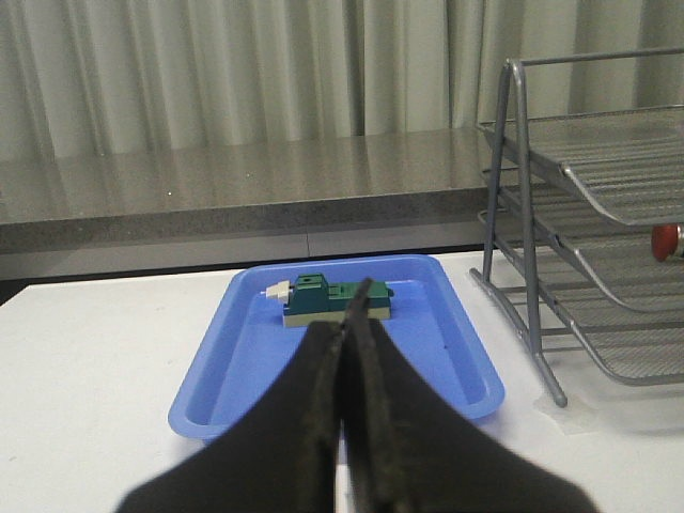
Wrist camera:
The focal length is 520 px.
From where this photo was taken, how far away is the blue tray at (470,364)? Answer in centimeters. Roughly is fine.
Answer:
45 cm
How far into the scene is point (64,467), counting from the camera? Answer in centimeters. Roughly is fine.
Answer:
40 cm
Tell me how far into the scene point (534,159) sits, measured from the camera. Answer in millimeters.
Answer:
451 mm
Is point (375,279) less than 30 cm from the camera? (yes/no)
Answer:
No
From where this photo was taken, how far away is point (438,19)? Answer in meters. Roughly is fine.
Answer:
1.21 m
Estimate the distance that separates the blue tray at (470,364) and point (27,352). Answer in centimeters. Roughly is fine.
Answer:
47 cm
